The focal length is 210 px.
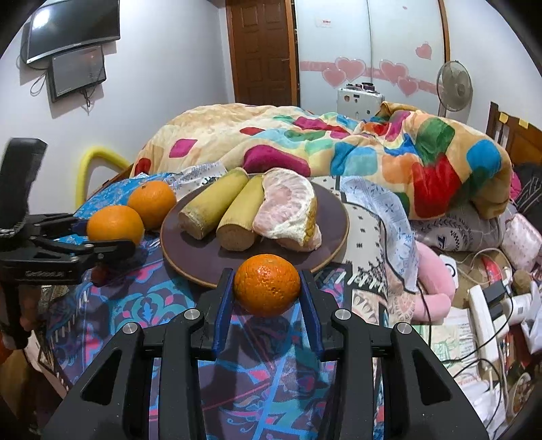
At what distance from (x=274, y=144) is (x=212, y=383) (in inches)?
18.49

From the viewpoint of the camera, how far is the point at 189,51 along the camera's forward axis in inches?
58.77

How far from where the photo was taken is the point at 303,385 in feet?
0.328

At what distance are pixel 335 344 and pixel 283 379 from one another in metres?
0.069

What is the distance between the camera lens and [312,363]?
0.112 m

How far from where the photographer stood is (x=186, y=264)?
6.55 inches

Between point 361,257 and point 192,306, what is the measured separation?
0.153m

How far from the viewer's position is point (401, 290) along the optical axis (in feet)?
0.954

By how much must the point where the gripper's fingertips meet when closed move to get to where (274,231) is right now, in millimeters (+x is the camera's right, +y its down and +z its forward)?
(7, -31, 32)

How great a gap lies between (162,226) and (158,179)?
170mm

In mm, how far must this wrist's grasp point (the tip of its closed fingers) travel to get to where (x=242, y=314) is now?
39

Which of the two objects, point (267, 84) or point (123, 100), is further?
point (267, 84)

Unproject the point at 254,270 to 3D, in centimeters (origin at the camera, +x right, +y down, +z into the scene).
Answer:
(-0.5, 2.4, 10.5)

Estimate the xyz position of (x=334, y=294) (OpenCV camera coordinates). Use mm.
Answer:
(54, 54, 150)

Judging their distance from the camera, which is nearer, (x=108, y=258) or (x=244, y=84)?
(x=108, y=258)

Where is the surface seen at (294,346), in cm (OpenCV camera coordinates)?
(2.0, 8.2, 12.3)

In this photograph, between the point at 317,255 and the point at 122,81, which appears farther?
the point at 122,81

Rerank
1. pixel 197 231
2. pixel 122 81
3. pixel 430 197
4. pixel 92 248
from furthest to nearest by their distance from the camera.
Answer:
pixel 122 81 > pixel 430 197 > pixel 197 231 > pixel 92 248

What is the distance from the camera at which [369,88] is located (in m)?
1.261

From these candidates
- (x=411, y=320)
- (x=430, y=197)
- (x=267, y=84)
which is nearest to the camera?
(x=411, y=320)

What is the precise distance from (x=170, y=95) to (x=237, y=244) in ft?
6.351

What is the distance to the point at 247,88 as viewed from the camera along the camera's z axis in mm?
2313

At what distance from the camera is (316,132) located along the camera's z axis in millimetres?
624

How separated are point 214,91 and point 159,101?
0.992 metres

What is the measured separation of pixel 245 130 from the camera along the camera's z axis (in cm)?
61.1

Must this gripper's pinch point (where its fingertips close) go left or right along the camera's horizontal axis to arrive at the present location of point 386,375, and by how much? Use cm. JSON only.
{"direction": "right", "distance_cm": 4.5}

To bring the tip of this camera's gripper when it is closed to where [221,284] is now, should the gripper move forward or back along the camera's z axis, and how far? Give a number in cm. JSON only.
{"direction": "back", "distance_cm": 2.9}
